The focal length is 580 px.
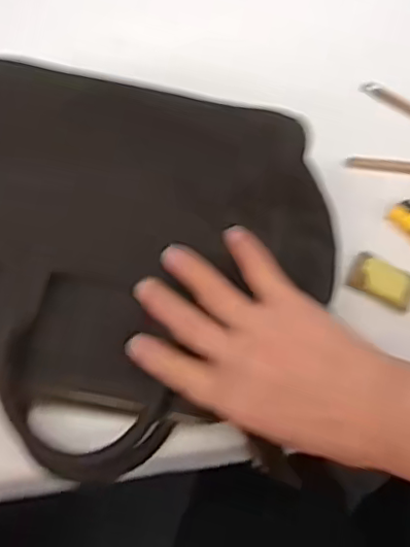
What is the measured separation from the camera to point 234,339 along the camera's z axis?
341 millimetres

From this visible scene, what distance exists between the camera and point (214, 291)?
35.4 cm

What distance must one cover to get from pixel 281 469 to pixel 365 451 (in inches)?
3.58

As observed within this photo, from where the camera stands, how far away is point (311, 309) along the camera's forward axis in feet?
1.092

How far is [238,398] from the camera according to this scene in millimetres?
335

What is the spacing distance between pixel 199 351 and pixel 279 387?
5.2 cm

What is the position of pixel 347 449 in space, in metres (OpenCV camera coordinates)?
(0.071, 0.083, 0.306)

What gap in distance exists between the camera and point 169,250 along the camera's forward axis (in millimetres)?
373

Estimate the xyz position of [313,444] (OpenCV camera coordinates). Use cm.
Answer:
(5.6, 8.3, 31.5)

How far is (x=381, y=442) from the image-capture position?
298 mm

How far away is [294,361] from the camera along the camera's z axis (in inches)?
12.73

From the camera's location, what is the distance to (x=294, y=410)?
1.047ft

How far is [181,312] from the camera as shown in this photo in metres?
0.362

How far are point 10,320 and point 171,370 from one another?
11.0 cm

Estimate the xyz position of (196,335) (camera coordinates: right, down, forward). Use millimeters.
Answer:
(-5, 33, 352)

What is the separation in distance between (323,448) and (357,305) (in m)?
0.134

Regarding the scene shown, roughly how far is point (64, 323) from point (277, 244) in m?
0.151

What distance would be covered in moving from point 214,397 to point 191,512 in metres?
0.337
